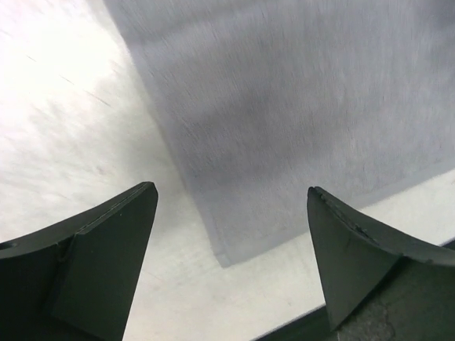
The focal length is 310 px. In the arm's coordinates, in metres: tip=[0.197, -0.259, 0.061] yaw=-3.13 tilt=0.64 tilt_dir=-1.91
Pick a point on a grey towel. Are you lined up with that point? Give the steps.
Grey towel: pixel (342, 78)
Where the gripper would land, going straight down: (214, 160)
Error right in the image ~ 0.084 m
Error up in the image ~ 0.050 m
Image right, in the arm's axes = (cos(yaw), sin(yaw)) = (cos(-3.13), sin(-3.13)) = (-1.000, -0.012)
Image up, in the arm's axes = (-sin(yaw), cos(yaw)) = (0.012, -1.000)
Move = error right * image right + error up * image up = 0.084 * (-1.000, -0.012) + 0.050 * (0.012, -1.000) = (-0.083, -0.051) m
Goal = tip + move = (0.197, -0.259) + (-0.083, -0.051) = (0.114, -0.310) m
Distance to move = sqrt((-0.083)**2 + (-0.051)**2) = 0.097 m
Lined up (within 0.02 m)? 0.097 >= 0.02, so no
